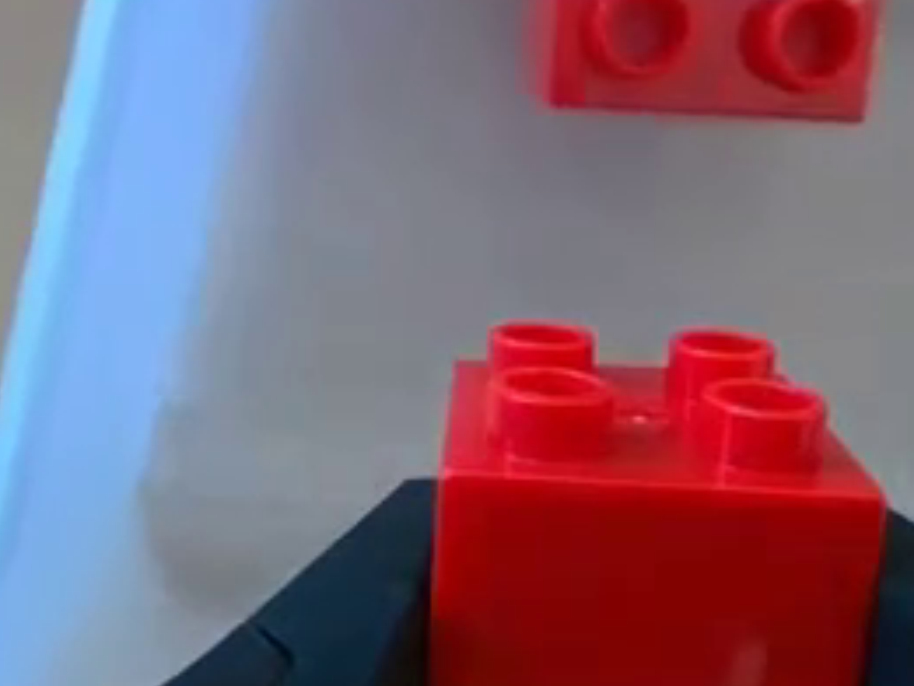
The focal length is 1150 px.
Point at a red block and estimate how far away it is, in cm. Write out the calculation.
Pixel: (656, 551)
Endpoints: (437, 517), (884, 542)
Apparent size = √((884 − 437)² + (542 − 517)²) = 448 px
Physical size ≈ 3.2 cm
Depth = focal length × physical size / apparent size = 1150 × 3.2 / 448 = 8.2 cm
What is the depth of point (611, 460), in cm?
8.8
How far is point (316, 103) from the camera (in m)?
0.15
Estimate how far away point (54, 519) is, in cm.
16.1
